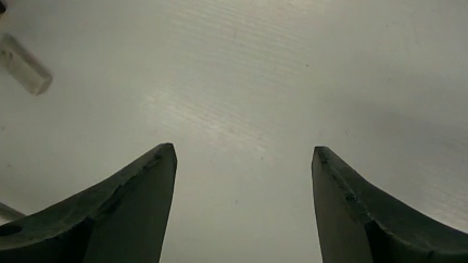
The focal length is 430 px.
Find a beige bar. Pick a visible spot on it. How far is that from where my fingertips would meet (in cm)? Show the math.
Where the fingertips would meet: pixel (241, 155), depth ≈ 14.9 cm
Beige bar: pixel (23, 65), depth ≈ 37.1 cm
Forward = object depth − fingertip depth = 37.1 − 14.9 = 22.2 cm
Right of the fingertips ≈ -20.0 cm
Down from the fingertips ≈ -4.9 cm
Straight-line distance = √(forward² + right² + down²) = √(22.2² + (-20.0)² + (-4.9)²) = 30.3 cm
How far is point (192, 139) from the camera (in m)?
0.351
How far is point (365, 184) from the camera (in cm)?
10.6
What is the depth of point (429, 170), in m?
0.303
